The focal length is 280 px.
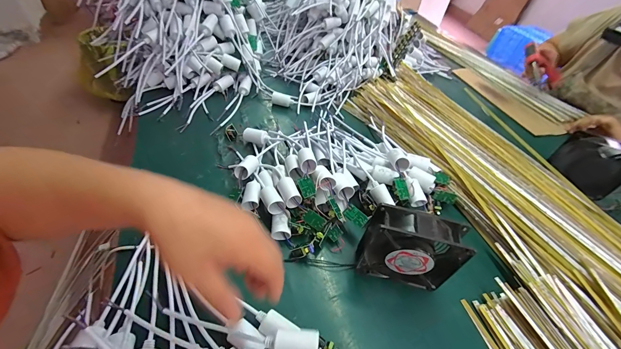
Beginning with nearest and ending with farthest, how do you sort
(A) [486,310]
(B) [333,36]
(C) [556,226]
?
(A) [486,310], (C) [556,226], (B) [333,36]

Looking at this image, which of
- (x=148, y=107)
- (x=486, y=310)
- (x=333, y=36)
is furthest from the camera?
(x=333, y=36)

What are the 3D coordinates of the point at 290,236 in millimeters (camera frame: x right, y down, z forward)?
(-31, 95, 428)

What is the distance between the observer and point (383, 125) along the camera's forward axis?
2.066 feet

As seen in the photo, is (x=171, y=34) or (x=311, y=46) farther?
(x=311, y=46)

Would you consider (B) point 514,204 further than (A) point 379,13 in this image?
No

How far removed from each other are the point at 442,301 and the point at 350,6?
726mm

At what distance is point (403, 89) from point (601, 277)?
1.791 ft

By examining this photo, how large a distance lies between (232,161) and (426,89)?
0.57m

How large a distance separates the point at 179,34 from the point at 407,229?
24.99 inches

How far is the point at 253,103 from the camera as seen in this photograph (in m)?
0.70

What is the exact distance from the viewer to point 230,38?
68.7cm

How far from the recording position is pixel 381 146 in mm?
595

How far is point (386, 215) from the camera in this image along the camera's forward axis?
1.172 ft

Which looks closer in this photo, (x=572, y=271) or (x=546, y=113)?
(x=572, y=271)

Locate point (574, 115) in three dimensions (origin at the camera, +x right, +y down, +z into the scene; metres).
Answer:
(0.767, -0.170, 0.813)

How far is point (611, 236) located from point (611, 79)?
2.045 ft

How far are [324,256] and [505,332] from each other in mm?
259

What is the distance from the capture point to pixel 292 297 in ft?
1.23

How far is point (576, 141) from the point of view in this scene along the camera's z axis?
1.842 feet

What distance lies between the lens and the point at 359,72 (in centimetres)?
76.7

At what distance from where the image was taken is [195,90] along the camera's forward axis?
677 mm

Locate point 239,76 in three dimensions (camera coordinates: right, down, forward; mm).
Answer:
(-184, -253, 724)
